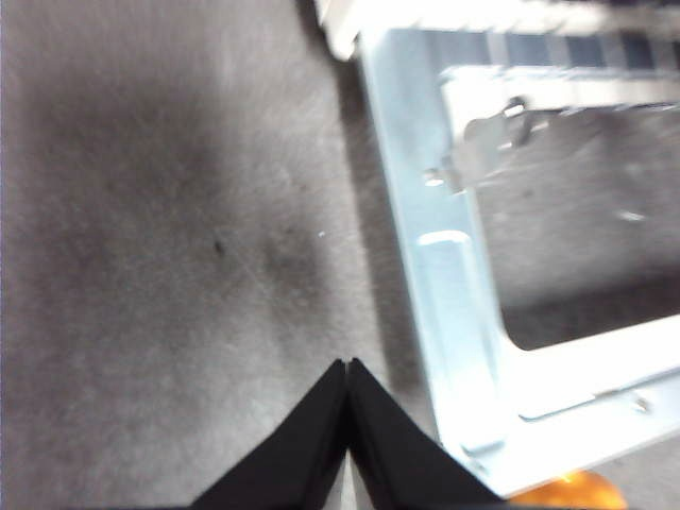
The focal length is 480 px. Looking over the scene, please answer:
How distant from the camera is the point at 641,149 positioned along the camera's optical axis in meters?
0.266

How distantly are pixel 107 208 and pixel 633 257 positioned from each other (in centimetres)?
24.5

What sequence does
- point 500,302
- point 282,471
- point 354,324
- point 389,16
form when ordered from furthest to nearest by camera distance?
point 500,302 > point 354,324 > point 389,16 > point 282,471

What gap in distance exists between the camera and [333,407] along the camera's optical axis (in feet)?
0.316

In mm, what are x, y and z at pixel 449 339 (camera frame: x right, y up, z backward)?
(34, -28, -159)

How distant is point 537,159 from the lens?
24.2 centimetres

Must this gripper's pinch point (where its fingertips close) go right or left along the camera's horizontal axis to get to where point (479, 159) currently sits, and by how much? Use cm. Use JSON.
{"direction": "right", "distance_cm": 4.3}

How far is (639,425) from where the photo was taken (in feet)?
0.583

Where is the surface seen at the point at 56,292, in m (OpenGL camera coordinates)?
(-0.099, -0.013, -0.165)

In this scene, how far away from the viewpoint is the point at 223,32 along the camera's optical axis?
203mm

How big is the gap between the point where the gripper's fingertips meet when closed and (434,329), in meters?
0.045

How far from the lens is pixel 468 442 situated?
155mm

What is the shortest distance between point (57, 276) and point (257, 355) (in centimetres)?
7.4

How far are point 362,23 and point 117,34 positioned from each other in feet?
0.316

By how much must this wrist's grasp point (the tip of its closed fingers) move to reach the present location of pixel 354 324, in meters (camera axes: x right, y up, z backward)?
(0.001, 0.002, -0.072)

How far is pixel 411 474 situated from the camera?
7.1cm

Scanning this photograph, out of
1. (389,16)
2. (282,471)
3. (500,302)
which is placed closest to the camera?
(282,471)

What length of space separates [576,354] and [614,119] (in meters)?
0.153

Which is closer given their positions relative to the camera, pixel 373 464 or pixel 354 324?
pixel 373 464

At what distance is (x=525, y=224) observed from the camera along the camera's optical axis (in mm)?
232

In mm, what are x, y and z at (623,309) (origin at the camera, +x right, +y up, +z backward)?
(136, -27, -240)

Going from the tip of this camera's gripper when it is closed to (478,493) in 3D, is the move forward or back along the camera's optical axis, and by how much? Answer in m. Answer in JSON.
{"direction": "back", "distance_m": 0.057}

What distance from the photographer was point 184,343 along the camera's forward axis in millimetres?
174

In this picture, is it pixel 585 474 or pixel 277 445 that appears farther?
pixel 585 474

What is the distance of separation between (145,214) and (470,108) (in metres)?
0.128

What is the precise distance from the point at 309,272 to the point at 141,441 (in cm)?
8.4
